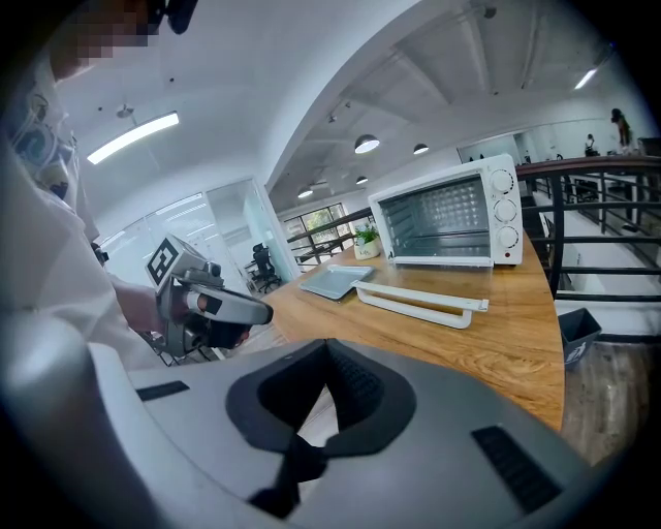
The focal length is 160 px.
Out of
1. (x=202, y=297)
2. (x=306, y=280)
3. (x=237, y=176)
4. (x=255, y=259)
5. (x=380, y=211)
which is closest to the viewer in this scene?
(x=202, y=297)

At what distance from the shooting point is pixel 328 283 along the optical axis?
0.670 metres

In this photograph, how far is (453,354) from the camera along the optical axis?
0.626 ft

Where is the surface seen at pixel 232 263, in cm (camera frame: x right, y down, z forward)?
(-184.3, 2.4, 272.8)

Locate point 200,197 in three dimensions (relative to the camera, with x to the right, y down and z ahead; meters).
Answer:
(-2.367, -1.201, 2.292)

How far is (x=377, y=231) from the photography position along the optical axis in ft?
2.399

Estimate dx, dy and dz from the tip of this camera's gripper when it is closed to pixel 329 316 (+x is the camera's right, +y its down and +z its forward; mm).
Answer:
(10, 106, 339)

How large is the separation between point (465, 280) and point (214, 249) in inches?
129.81

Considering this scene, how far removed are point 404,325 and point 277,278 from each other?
3916 millimetres

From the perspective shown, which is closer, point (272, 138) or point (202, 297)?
point (202, 297)

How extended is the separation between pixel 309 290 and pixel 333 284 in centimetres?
11.3

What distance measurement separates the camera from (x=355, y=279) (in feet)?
1.971

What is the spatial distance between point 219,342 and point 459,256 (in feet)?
1.926

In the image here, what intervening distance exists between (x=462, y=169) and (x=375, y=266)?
461 mm

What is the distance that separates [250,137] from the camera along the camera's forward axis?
2554 mm

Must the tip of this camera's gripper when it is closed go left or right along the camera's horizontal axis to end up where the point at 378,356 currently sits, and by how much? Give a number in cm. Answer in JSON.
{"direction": "right", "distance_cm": 3.4}

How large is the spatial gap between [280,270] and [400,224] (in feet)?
11.123

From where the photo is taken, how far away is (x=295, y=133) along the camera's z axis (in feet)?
5.515

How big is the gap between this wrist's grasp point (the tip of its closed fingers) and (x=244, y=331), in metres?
0.158

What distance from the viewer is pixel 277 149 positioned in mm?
2101

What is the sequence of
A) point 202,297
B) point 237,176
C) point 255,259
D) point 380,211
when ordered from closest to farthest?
point 202,297 → point 380,211 → point 237,176 → point 255,259

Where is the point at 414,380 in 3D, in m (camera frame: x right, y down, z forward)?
(0.037, 0.051, 0.053)

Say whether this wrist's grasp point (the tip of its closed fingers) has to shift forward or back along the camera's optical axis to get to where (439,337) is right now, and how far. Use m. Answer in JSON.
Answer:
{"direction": "forward", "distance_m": 0.128}

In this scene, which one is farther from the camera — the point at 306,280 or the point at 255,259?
the point at 255,259

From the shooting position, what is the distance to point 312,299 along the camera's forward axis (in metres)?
0.599

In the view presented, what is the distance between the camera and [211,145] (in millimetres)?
2117
